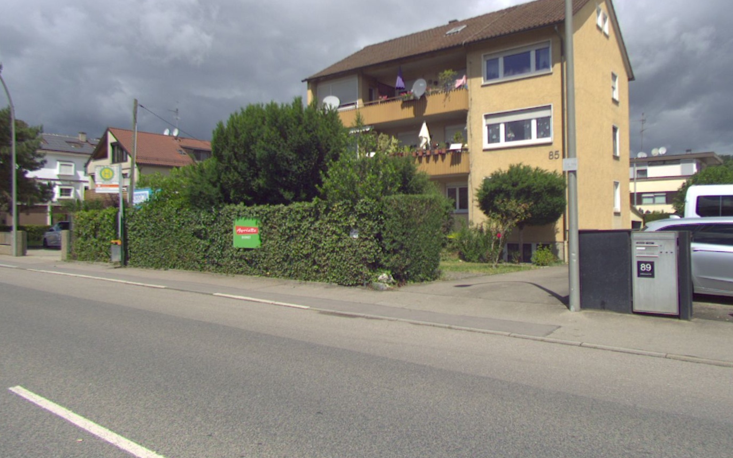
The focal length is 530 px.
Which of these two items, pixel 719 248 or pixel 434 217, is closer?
pixel 719 248

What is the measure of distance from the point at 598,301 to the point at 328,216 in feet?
20.4

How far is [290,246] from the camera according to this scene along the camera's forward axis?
13.5 meters

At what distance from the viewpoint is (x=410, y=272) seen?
40.9ft

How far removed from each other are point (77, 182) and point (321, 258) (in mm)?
60579

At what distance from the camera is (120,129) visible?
51235 mm

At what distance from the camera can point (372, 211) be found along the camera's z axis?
11.9 m

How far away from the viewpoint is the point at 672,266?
26.0 ft

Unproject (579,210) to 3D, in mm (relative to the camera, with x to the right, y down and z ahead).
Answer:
(8602, -729, 21163)

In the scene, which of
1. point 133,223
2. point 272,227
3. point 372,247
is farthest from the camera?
point 133,223

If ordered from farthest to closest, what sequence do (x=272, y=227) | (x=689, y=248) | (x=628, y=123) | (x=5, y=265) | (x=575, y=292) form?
(x=628, y=123), (x=5, y=265), (x=272, y=227), (x=575, y=292), (x=689, y=248)

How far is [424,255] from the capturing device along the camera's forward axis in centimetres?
1281

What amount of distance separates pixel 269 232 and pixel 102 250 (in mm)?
9342

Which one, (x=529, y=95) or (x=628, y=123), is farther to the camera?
(x=628, y=123)

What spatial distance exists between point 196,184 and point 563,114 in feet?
45.7

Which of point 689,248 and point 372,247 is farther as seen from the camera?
point 372,247

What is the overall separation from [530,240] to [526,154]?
347 centimetres

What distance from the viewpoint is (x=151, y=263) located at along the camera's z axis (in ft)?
58.1

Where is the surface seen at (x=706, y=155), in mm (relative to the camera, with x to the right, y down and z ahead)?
(33794, -7105, 51365)

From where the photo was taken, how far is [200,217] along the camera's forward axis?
1595cm

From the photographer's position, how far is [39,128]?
34.1m

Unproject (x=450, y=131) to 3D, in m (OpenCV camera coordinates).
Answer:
(4.10, -4.63, 25.58)

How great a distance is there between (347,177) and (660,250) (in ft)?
21.9
